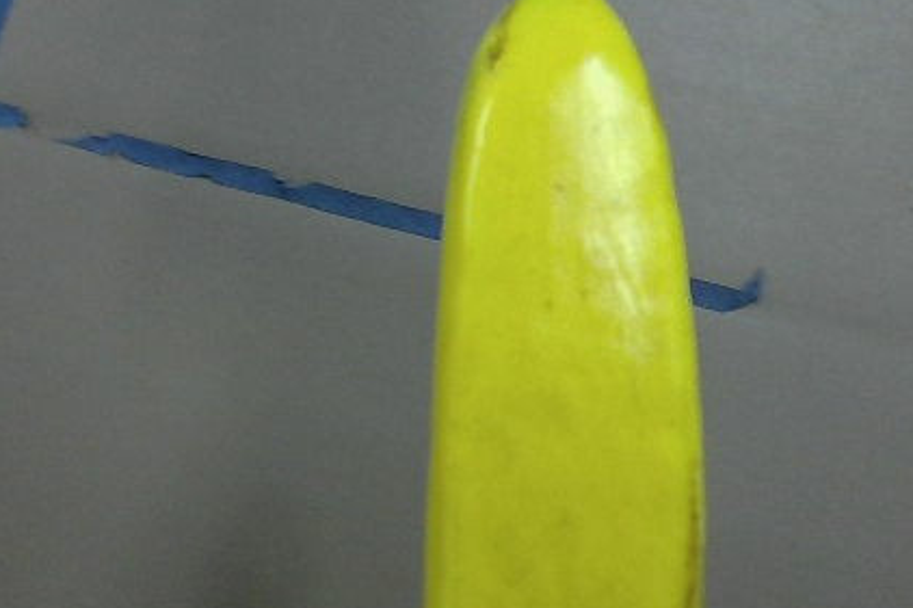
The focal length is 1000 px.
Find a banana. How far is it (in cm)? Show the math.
Pixel: (567, 487)
Edges: (433, 395), (697, 395)
Span in pixels = 697 - 433 = 264 px
Actual span ≈ 3.4 cm
Distance = focal length * actual span / span in pixels = 1000 * 3.4 / 264 = 12.9 cm
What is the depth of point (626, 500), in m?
0.122
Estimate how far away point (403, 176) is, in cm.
38.4
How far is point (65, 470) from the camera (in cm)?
36.4
